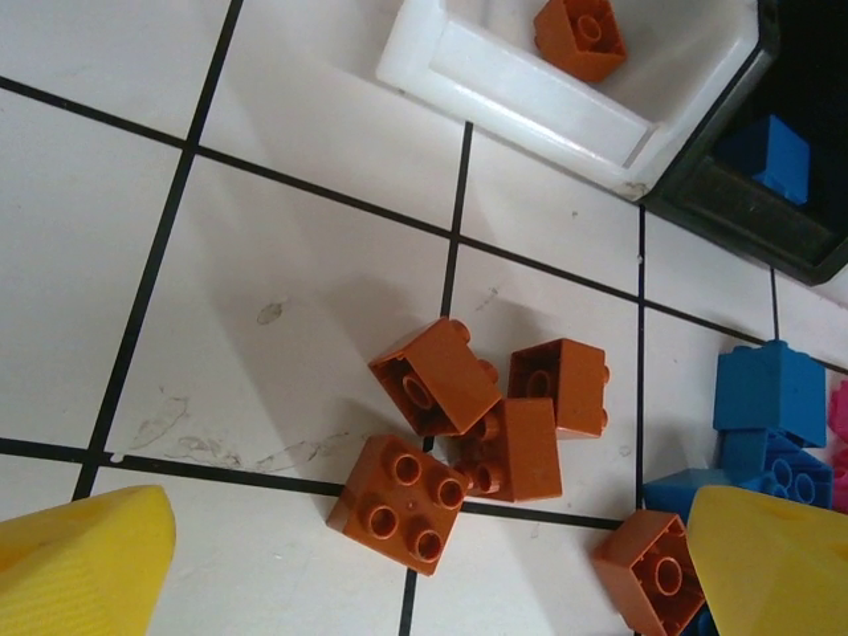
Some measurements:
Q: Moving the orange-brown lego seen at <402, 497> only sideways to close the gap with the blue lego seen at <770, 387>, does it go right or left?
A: Right.
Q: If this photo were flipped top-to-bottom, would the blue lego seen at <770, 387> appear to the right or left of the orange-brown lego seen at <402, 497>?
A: Right.
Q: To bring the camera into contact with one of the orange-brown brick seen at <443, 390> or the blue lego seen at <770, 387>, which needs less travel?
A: The orange-brown brick.
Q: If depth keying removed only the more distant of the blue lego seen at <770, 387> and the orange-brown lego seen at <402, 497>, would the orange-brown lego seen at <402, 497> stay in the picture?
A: Yes.
